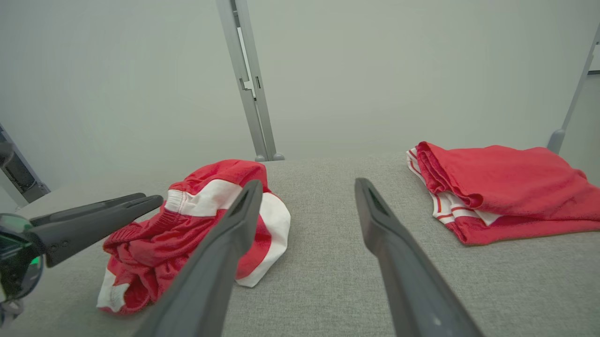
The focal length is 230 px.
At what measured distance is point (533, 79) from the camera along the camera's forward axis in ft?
2.075

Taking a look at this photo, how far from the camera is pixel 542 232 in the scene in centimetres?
22.7

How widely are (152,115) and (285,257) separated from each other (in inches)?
30.87

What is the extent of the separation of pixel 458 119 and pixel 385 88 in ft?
0.834

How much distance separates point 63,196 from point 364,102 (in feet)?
2.579

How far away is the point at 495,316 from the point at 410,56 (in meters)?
0.651

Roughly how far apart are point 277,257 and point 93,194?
45.5 centimetres

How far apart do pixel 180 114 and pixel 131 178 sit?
1.148ft

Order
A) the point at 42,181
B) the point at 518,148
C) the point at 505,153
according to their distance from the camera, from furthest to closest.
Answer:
the point at 42,181, the point at 518,148, the point at 505,153

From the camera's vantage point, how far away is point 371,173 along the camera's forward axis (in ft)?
1.224

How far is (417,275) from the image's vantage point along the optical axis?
62 mm

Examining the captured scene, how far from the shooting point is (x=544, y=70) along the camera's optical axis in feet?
2.029

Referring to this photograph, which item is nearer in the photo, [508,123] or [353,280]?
[353,280]

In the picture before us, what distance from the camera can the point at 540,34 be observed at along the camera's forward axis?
0.579 m

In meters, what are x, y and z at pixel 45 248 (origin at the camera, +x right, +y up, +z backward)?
(-0.178, -0.056, -0.154)

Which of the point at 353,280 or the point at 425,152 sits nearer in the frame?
the point at 353,280

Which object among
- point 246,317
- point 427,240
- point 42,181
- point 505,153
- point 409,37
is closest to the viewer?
point 246,317

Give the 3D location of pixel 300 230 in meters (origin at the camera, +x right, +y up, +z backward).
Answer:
(0.002, -0.075, -0.278)

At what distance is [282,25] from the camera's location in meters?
0.631

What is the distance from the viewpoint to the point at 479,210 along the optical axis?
24.0 centimetres

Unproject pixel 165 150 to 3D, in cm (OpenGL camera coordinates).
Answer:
(-49.6, 6.7, -85.3)

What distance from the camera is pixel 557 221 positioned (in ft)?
0.771

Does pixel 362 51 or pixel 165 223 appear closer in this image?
pixel 165 223
